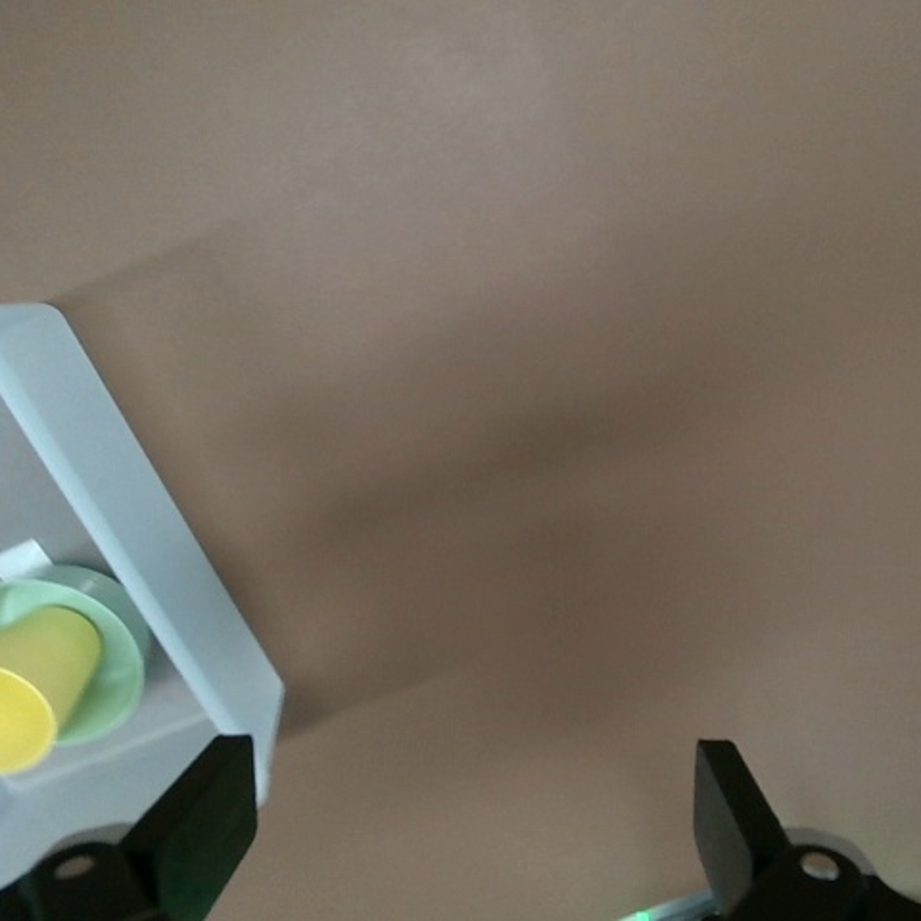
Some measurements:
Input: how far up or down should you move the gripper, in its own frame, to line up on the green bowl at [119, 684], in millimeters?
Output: 111 millimetres down
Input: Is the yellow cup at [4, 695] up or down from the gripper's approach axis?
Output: down
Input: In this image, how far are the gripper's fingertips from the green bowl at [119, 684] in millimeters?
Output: roughly 431 millimetres
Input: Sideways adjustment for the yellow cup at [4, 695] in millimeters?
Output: 286 millimetres to the left
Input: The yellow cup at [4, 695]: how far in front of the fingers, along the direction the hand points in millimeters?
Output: roughly 246 millimetres
